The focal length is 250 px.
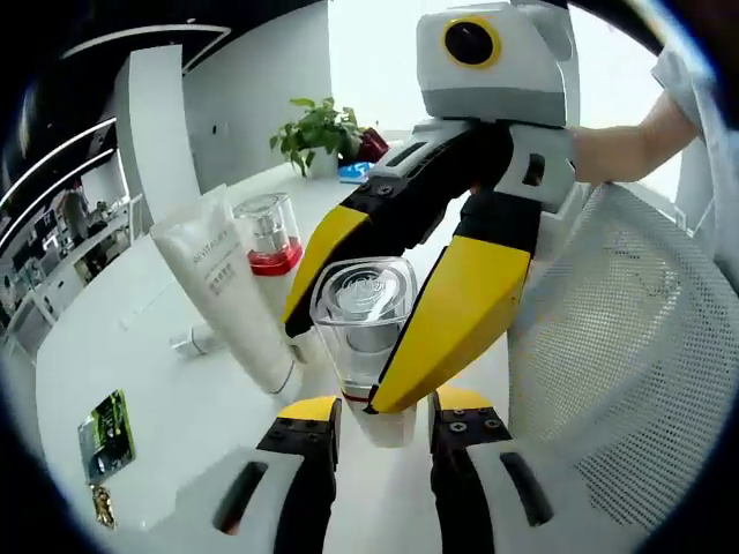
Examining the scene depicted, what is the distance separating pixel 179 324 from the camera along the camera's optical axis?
0.914ft

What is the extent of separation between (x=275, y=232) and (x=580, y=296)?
26.0 cm

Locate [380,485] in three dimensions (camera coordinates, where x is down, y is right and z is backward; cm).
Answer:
(15.7, 0.4, -13.6)

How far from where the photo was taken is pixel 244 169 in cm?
248.8

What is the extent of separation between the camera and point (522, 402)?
17.4cm

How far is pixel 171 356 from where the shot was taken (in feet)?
0.758

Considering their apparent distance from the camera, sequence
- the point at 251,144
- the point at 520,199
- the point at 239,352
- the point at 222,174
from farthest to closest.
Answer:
1. the point at 222,174
2. the point at 251,144
3. the point at 239,352
4. the point at 520,199

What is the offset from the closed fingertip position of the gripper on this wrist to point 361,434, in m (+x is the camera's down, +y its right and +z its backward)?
(0.080, -0.009, -0.050)

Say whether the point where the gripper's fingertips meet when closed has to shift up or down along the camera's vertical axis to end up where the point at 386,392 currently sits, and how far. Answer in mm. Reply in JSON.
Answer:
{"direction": "up", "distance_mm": 24}

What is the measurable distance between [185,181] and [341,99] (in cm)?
193.0

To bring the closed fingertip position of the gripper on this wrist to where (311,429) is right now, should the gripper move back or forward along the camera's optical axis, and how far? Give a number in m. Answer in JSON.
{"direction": "back", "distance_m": 0.052}

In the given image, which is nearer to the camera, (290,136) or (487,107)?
(487,107)

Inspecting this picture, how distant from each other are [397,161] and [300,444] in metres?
0.120

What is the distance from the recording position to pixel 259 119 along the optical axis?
210.3cm

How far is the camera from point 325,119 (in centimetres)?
74.7

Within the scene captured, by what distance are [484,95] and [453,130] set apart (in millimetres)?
26

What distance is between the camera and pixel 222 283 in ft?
0.390

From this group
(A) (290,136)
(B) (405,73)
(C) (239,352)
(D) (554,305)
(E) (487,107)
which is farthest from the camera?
(B) (405,73)

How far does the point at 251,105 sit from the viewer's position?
2001 mm

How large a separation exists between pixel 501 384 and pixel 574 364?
0.076m

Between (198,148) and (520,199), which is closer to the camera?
(520,199)

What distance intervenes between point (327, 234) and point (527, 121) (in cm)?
10.3

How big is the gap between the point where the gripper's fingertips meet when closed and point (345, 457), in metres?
0.101

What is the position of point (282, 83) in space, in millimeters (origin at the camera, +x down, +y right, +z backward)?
(-2038, -976, -1830)

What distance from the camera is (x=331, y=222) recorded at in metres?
0.087

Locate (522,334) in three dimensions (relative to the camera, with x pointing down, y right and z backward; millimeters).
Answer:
(61, 160, -228)
